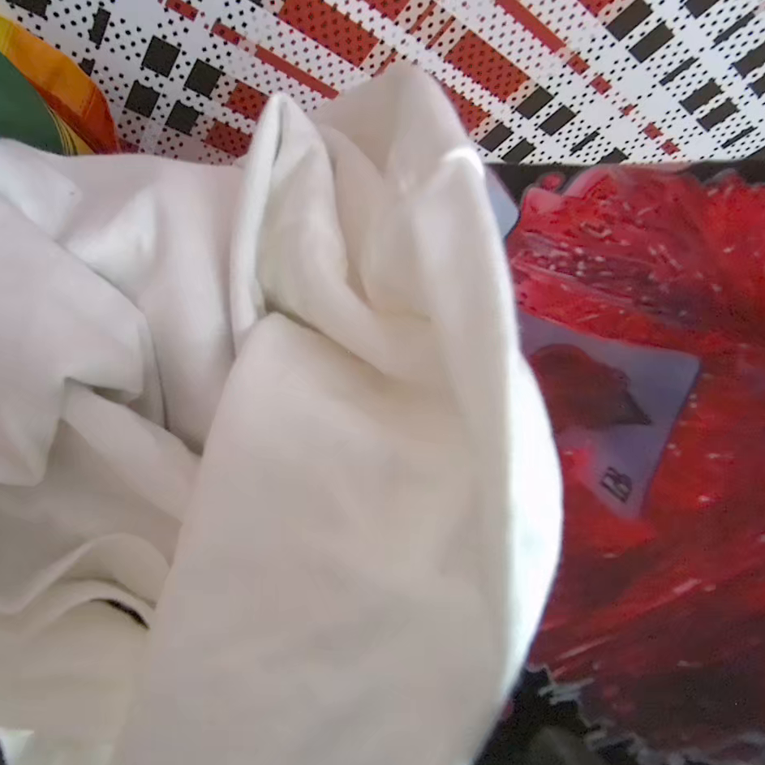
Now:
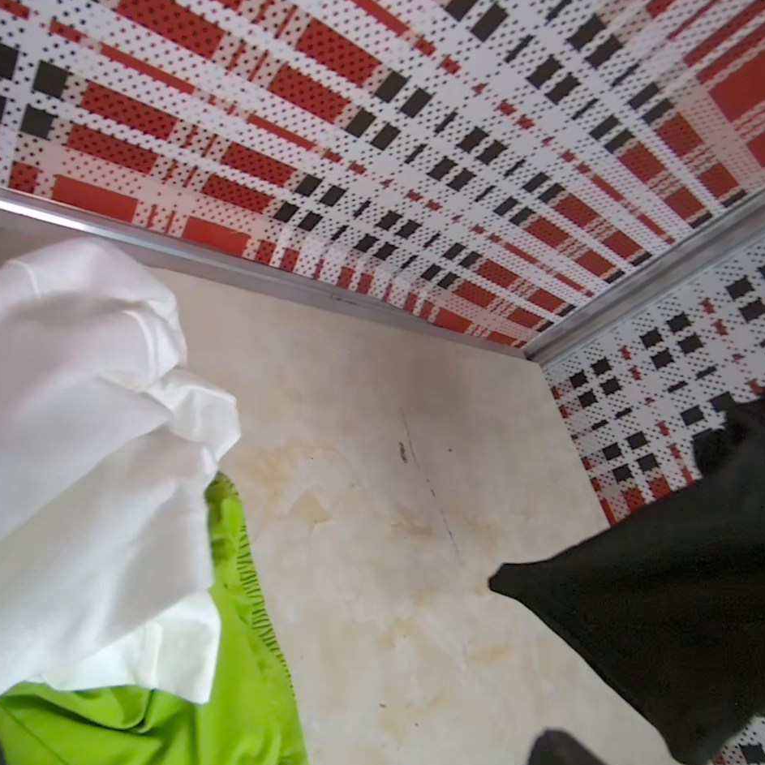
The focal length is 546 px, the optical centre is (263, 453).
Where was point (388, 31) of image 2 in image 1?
[542, 46]
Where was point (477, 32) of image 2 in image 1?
[636, 51]
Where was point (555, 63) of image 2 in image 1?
[714, 88]
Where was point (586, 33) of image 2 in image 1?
[755, 59]
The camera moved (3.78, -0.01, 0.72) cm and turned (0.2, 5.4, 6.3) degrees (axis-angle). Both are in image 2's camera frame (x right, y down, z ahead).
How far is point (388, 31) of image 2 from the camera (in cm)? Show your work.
Match in image 1: (542, 46)
Lens distortion: small, but non-square pixels can throw off triangulation
Depth ≈ 37.7 cm
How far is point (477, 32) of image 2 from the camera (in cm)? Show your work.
Match in image 1: (636, 51)
Lens distortion: small, but non-square pixels can throw off triangulation
Depth ≈ 39.1 cm
